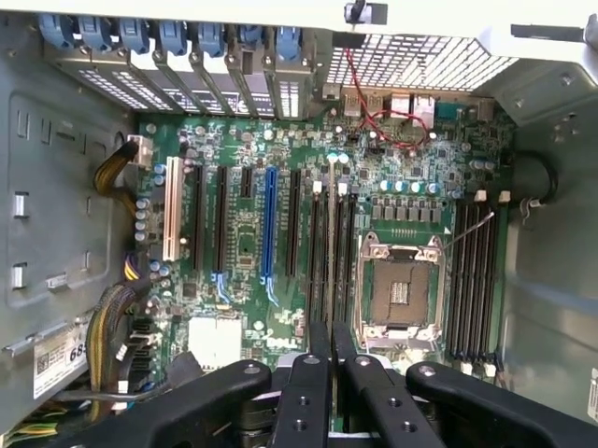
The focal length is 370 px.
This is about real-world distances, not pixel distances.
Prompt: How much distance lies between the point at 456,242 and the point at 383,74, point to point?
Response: approximately 0.155 meters

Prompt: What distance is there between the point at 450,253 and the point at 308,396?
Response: approximately 0.264 meters

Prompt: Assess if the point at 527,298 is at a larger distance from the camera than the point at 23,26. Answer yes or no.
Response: yes

